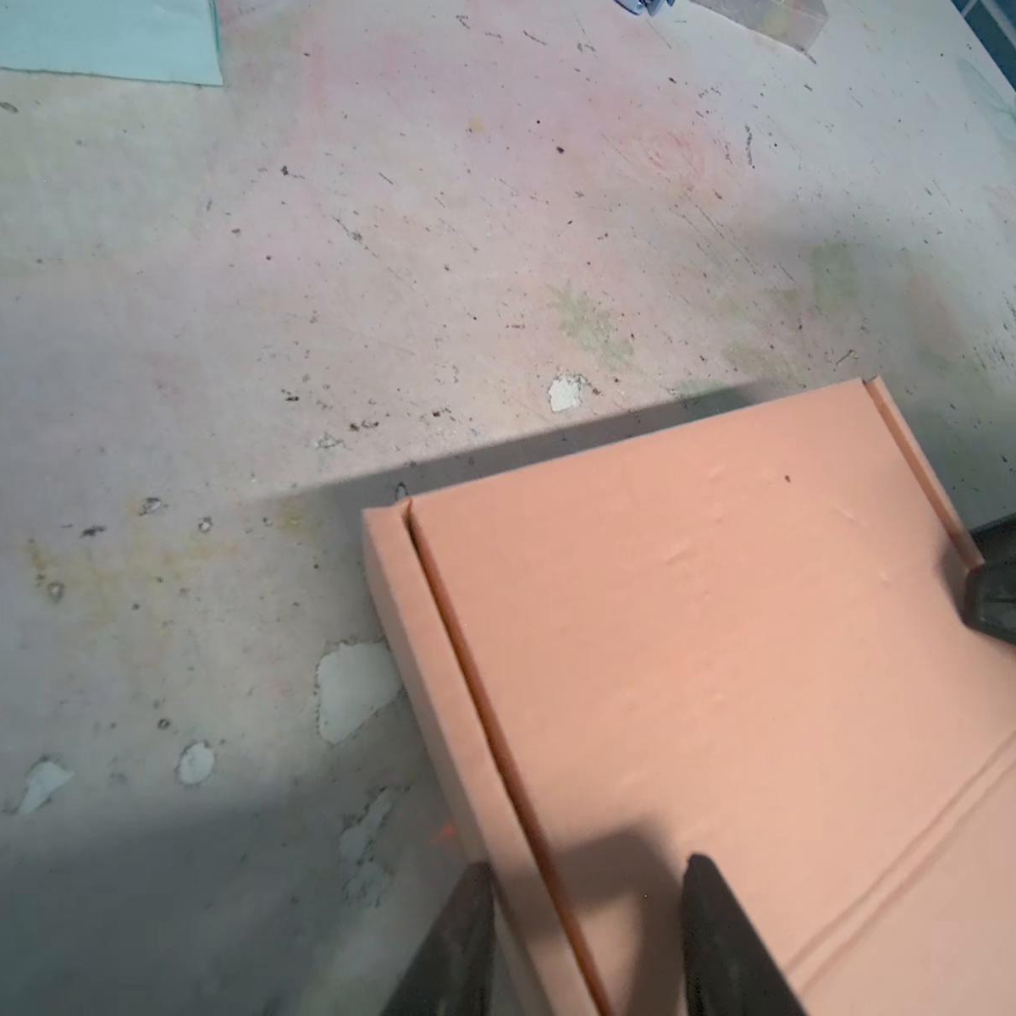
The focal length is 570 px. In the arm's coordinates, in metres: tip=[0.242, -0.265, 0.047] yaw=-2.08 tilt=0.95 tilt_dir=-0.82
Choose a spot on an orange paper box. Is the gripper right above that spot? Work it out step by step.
Orange paper box: pixel (693, 665)
Where the gripper would land: (579, 885)
Offset right in the picture ~ 0.026 m
Offset up in the picture ~ 0.036 m
Picture right, in the arm's axes = (cos(yaw), sin(yaw)) = (cos(-2.08), sin(-2.08)) = (-0.487, -0.873)
Picture up, in the arm's axes = (-sin(yaw), cos(yaw)) = (0.873, -0.487)
Move = offset right * picture right + offset up * picture up = 0.026 * (-0.487, -0.873) + 0.036 * (0.873, -0.487) = (0.019, -0.040) m
Target = tip + move = (0.242, -0.265) + (0.019, -0.040) = (0.261, -0.305) m
Length of the move = sqrt(0.019**2 + (-0.040)**2) = 0.044 m
Lined up (within 0.02 m)? 0.044 >= 0.02, so no
